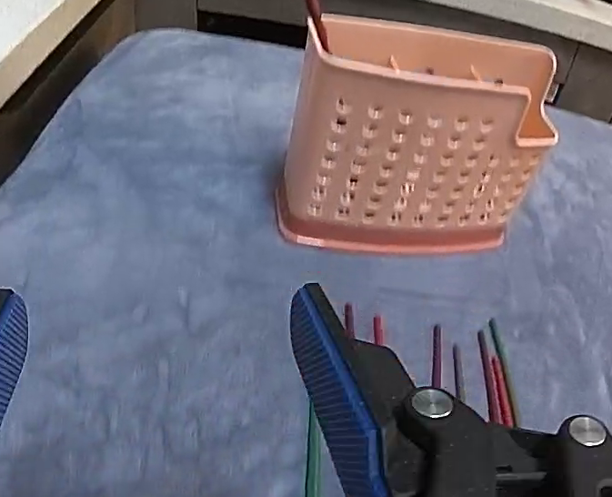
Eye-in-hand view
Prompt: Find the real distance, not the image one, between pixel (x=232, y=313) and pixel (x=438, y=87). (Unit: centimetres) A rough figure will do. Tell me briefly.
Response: In the real scene, pixel (x=232, y=313) and pixel (x=438, y=87) are separated by 18 centimetres, point to point.

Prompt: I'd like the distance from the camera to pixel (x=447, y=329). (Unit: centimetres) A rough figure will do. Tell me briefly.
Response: Pixel (x=447, y=329) has a depth from the camera of 37 centimetres.

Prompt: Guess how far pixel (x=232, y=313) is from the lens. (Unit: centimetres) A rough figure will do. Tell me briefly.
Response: Relative to the camera, pixel (x=232, y=313) sits at a depth of 35 centimetres.

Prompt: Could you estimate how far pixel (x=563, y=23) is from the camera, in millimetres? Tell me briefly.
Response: The distance from the camera to pixel (x=563, y=23) is 721 millimetres.

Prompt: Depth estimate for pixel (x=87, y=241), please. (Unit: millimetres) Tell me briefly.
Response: Along the camera's viewing axis, pixel (x=87, y=241) is 358 millimetres out.

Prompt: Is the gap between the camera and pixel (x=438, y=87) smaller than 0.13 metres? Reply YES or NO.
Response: NO.

